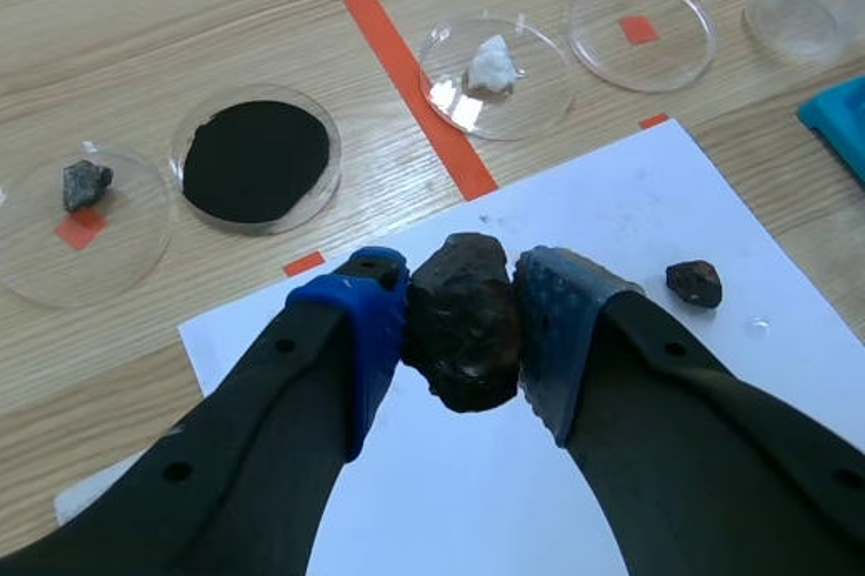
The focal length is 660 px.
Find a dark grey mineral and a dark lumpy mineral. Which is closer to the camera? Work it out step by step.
Dark grey mineral: at (85, 182), depth ≈ 31.1 cm
Dark lumpy mineral: at (462, 328), depth ≈ 12.9 cm
Depths: 12.9 < 31.1
Answer: dark lumpy mineral
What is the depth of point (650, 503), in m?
0.099
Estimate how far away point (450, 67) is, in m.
0.375
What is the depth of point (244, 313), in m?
0.306
